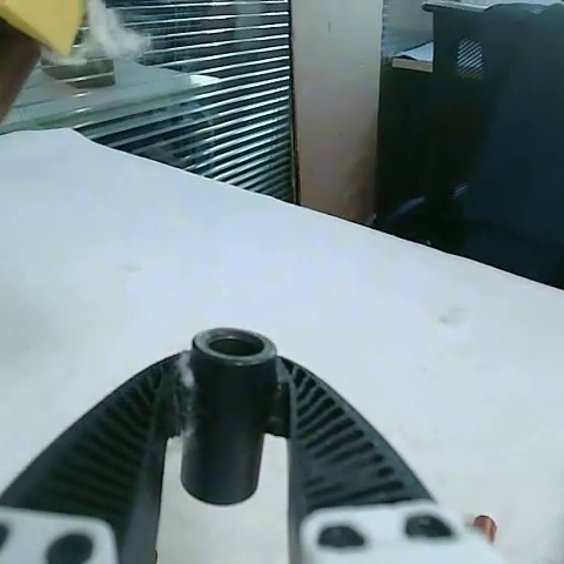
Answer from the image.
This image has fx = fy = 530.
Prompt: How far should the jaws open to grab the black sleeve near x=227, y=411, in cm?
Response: 2.0 cm.

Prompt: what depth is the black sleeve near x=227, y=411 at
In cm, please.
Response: 11.8 cm.

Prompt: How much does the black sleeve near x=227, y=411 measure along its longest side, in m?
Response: 0.041 m.

